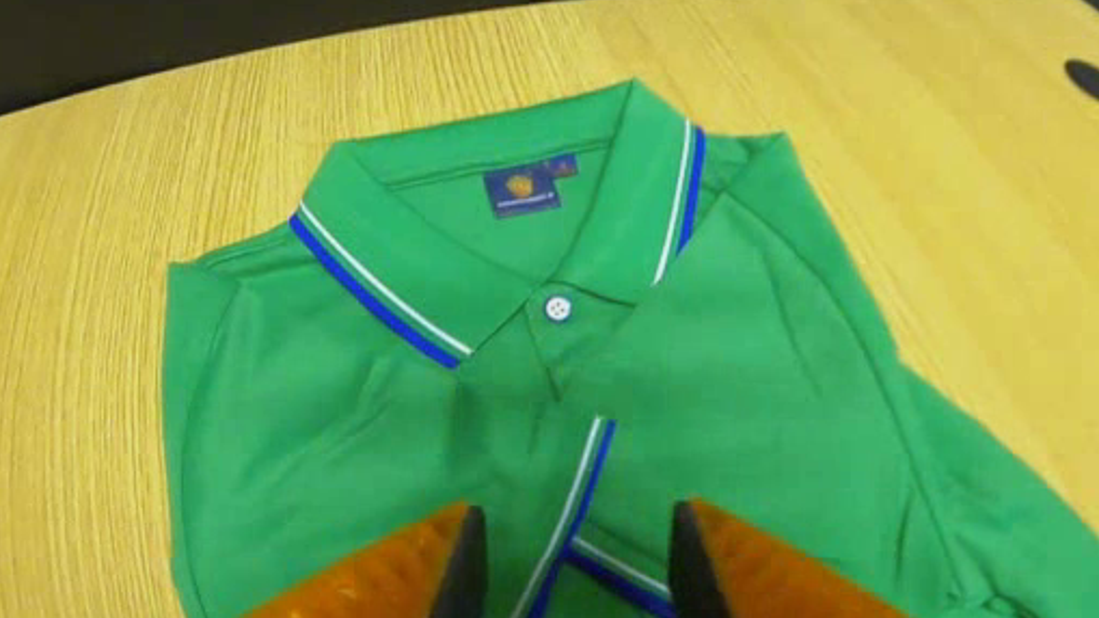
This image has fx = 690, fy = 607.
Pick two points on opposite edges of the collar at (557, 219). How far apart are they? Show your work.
Actual size ≈ 14.8 cm
Edges: (327, 269), (699, 190)
Apparent size = √((699 − 327)² + (269 − 190)²) = 380 px
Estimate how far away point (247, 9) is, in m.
0.31
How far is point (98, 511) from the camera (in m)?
0.17
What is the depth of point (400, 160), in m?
0.28
